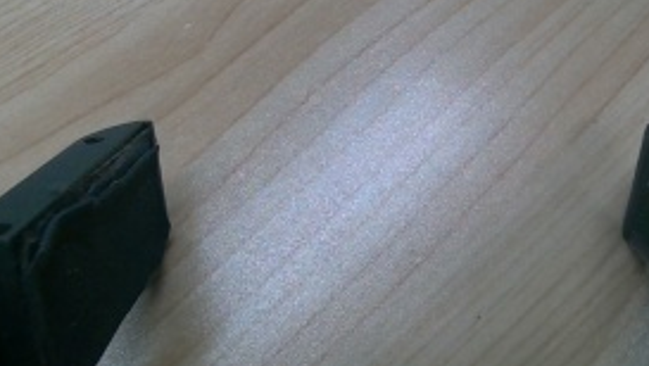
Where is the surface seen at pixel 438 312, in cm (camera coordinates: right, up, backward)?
(2.1, -2.4, -9.6)

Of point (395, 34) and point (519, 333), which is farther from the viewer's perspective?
point (395, 34)

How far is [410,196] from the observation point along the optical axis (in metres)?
0.104

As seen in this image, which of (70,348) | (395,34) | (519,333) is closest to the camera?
(70,348)

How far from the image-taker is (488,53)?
115mm

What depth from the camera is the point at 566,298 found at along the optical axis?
96 millimetres

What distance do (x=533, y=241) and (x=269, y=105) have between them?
61mm

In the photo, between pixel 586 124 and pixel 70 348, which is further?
pixel 586 124

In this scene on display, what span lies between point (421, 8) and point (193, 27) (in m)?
0.054

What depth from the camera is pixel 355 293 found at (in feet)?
0.322

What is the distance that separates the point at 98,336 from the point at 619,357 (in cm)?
8.7

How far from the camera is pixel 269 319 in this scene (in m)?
0.097

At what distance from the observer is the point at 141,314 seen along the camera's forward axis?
0.099 metres

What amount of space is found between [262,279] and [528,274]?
0.051 metres

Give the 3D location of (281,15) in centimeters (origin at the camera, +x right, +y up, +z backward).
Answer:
(-1.0, 3.9, -12.0)

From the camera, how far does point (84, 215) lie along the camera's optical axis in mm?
70

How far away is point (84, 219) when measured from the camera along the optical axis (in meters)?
0.070

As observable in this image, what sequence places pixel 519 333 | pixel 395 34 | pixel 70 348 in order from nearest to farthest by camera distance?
pixel 70 348
pixel 519 333
pixel 395 34

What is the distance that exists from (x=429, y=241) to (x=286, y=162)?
0.033 meters

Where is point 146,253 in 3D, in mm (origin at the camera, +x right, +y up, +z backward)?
(-29, -12, -89)

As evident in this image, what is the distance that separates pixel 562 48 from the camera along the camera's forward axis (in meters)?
0.114

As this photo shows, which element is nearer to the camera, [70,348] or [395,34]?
[70,348]

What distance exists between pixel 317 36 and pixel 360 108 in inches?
0.82
